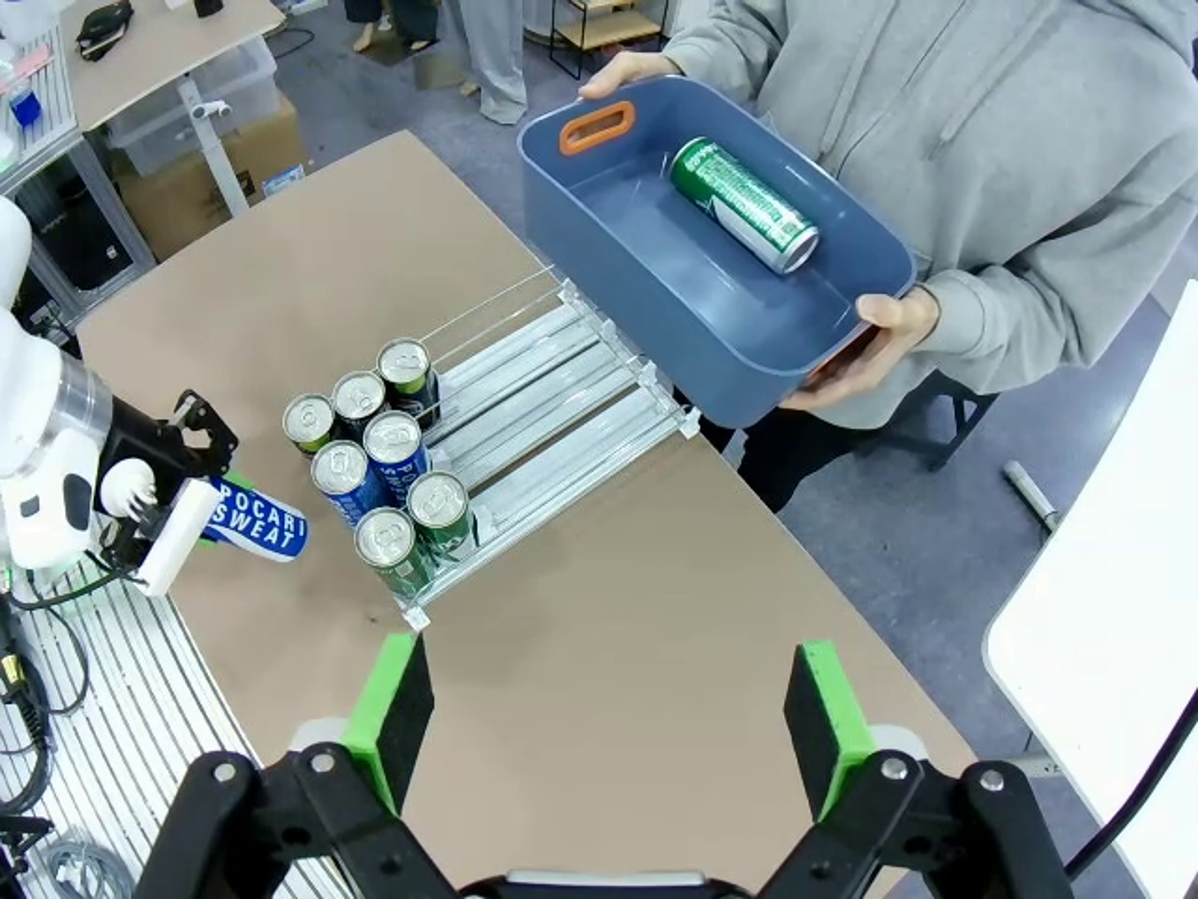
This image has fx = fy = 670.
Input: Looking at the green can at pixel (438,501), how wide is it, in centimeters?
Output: I'd say 4.7 cm.
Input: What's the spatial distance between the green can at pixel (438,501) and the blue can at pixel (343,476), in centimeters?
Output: I'd say 8.9 cm.
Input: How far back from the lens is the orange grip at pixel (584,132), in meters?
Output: I'd say 0.544 m.
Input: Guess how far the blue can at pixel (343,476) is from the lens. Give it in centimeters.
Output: I'd estimate 55.7 cm.
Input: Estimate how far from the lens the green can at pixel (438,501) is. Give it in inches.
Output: The camera is 21.9 in from the green can at pixel (438,501).
